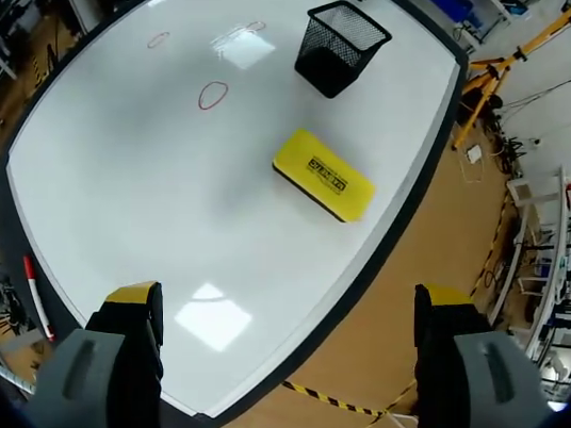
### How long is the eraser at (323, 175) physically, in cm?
11.1 centimetres.

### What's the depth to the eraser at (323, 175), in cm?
22.8 centimetres.

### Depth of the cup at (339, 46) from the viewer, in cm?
19.1 centimetres.

